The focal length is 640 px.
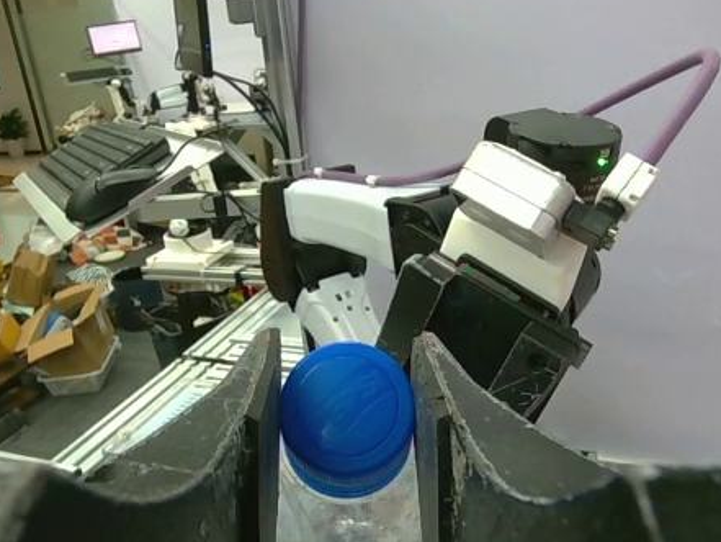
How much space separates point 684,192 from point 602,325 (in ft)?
0.598

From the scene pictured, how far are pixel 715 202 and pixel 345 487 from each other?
26.50 inches

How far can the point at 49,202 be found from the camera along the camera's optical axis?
746 millimetres

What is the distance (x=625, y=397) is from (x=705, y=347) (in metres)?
0.114

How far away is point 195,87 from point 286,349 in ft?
11.011

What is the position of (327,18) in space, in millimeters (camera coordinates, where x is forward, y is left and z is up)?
(759, 39, 300)

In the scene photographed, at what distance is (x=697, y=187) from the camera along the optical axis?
68.0cm

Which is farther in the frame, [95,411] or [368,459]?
[95,411]

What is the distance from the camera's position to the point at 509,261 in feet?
0.894

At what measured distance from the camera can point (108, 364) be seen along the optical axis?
272.6cm

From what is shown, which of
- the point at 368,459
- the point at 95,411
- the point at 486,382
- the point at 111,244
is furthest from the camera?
the point at 111,244

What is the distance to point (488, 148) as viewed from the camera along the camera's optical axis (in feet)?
0.820

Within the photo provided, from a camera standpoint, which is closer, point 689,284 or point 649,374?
point 689,284

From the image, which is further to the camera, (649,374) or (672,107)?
(649,374)

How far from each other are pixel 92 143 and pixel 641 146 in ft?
2.296

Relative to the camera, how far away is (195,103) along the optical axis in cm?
407.5

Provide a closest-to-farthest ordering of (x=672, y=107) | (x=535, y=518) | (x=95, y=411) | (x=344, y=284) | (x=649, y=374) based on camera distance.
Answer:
(x=535, y=518), (x=344, y=284), (x=672, y=107), (x=649, y=374), (x=95, y=411)

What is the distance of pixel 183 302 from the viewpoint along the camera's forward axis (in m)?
2.184

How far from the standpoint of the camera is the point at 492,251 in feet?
0.905

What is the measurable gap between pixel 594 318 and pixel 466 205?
22.56 inches

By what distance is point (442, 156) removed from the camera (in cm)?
76.9

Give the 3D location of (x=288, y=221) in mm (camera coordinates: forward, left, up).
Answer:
(588, 66, 45)

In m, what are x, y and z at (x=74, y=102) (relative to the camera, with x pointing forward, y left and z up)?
(4.864, 2.188, 1.289)
